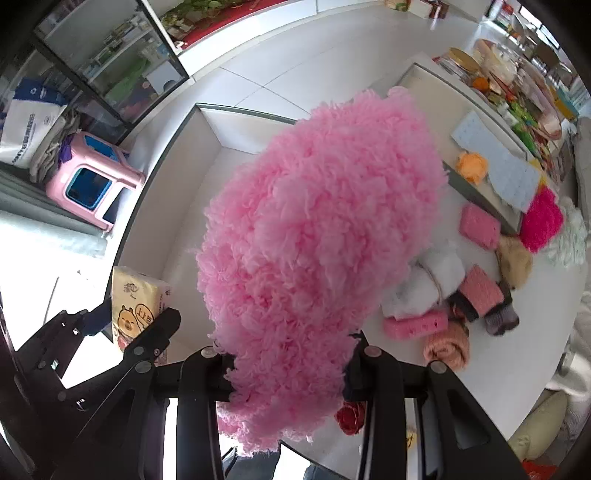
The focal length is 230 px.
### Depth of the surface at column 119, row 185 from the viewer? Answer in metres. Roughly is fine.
0.77

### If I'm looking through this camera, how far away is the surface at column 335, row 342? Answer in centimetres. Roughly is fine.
8

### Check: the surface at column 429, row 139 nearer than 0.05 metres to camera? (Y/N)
N

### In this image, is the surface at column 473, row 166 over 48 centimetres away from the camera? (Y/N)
N

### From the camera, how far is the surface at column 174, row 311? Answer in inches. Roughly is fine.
6

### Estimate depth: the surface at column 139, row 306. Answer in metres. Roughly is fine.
0.13

